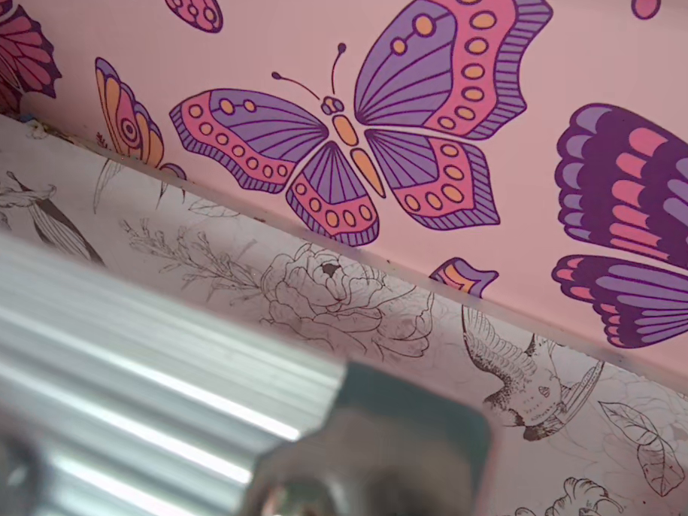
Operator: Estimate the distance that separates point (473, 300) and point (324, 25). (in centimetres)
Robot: About 23 centimetres
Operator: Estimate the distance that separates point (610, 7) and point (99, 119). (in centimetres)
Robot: About 47 centimetres
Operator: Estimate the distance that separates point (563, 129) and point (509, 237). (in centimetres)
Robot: About 9 centimetres
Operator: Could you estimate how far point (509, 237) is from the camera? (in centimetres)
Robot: About 39 centimetres
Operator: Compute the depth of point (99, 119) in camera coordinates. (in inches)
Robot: About 21 inches
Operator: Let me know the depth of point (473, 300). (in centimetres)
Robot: About 41 centimetres
